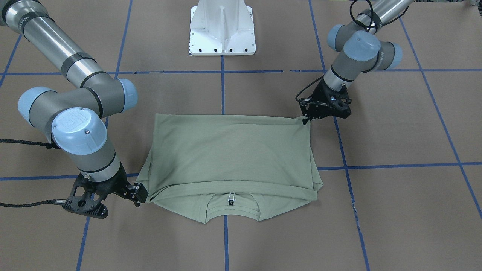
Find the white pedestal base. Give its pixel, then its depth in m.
(217, 27), 0.976 m
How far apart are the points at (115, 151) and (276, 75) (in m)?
0.674
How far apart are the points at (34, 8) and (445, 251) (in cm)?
128.6
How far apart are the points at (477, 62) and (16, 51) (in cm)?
183.8
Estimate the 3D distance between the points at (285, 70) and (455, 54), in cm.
73.9
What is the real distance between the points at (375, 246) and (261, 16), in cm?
97.0
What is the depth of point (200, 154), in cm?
83.7
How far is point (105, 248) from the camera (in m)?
0.726
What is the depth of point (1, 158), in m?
0.819
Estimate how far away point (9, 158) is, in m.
0.820
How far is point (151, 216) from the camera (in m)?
0.771
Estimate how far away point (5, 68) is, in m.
0.962
